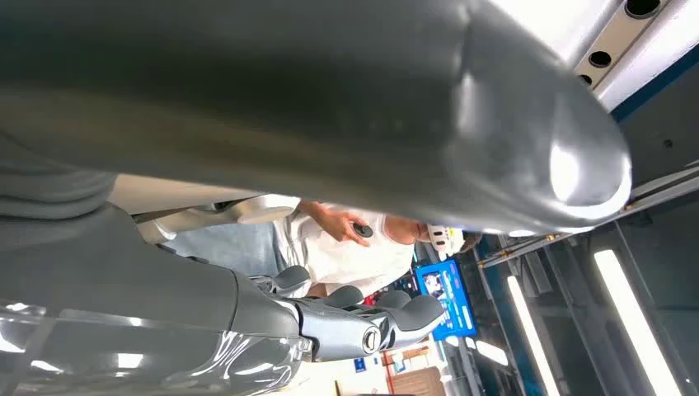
Depth reading at the point at x=321, y=281? Answer in cm. Answer in JSON.
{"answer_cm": 119.3}

For this image, determine the depth of the point at x=297, y=251. Answer in cm. Answer in JSON.
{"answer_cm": 116.9}

distance camera the point at x=382, y=264
Answer in cm. Answer in JSON.
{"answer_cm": 119.8}

